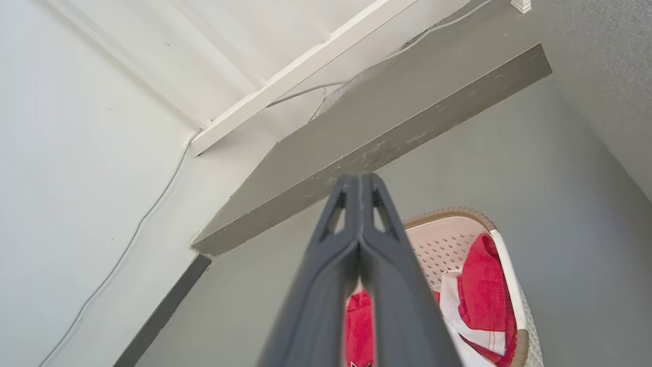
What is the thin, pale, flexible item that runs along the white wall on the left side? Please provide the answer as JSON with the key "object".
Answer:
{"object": "cable"}
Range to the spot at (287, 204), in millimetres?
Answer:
approx. 935 millimeters
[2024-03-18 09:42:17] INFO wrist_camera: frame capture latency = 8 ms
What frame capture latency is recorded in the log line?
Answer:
The recorded frame capture latency is 8 ms.
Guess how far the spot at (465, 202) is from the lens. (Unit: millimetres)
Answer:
approx. 631 millimeters
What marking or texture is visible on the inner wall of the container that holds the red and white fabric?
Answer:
The inner wall is covered with many small holes.
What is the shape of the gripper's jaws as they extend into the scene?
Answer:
The jaws are long and taper toward a narrow tip.
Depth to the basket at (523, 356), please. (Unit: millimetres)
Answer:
approx. 320 millimeters
